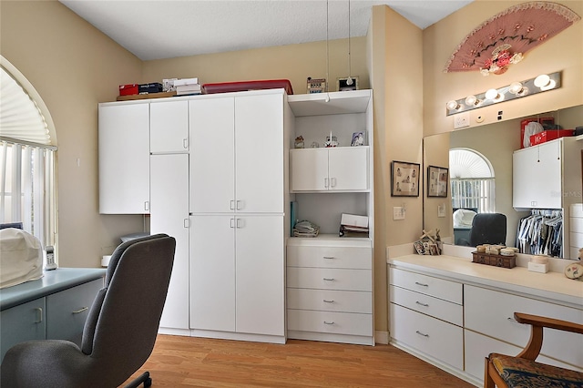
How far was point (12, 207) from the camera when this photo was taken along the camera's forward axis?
7.02ft

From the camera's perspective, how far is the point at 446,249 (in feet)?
8.57

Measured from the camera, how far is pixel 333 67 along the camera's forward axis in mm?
3064

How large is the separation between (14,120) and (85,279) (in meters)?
1.43

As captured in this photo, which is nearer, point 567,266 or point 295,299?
point 567,266

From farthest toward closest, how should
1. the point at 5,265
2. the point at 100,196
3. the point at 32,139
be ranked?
1. the point at 100,196
2. the point at 32,139
3. the point at 5,265

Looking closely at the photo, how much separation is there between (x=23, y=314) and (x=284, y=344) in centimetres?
182

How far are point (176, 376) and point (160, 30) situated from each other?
303 centimetres

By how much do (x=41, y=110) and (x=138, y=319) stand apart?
1.98m

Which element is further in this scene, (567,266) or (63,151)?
(63,151)

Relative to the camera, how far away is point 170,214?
2.73 metres

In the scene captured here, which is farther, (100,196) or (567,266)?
(100,196)

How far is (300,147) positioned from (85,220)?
2.11m

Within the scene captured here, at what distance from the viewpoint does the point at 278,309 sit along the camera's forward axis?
2529 millimetres

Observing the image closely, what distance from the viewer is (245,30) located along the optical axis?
288cm

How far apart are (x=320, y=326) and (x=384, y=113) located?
1.94m

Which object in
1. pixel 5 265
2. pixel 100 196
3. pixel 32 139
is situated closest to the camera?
pixel 5 265

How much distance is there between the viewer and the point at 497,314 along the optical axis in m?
1.82

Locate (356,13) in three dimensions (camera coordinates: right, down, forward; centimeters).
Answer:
(59, -163, 265)

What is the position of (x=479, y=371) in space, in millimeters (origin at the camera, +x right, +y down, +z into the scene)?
(1221, 1150, 1905)

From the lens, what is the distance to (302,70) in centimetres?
311

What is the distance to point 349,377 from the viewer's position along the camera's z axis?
2.06 meters

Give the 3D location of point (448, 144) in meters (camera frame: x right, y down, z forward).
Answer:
(1.39, -0.44, 2.60)
